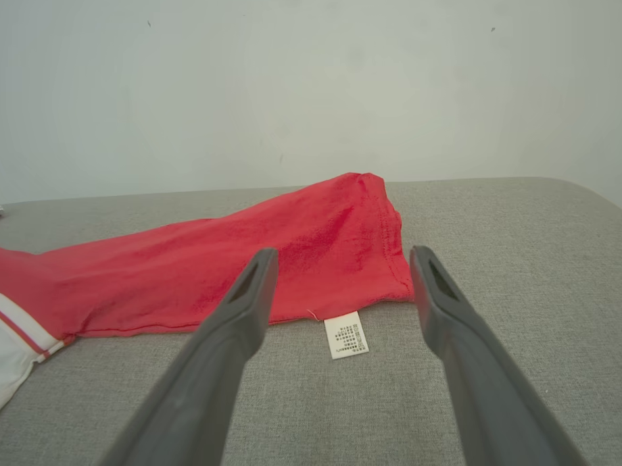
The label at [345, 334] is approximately 3 cm in width.
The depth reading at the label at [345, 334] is 24 cm.
